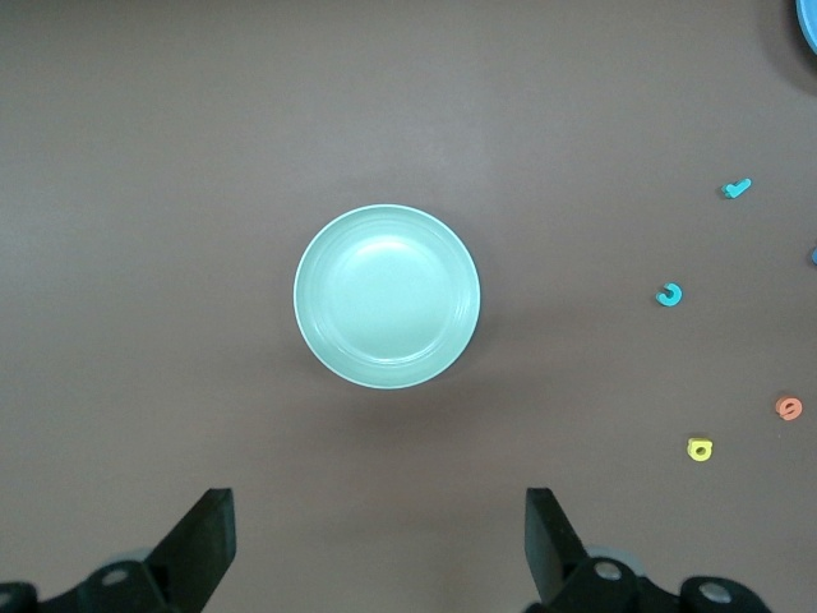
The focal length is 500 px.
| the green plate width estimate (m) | 0.20 |
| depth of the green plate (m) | 0.54 |
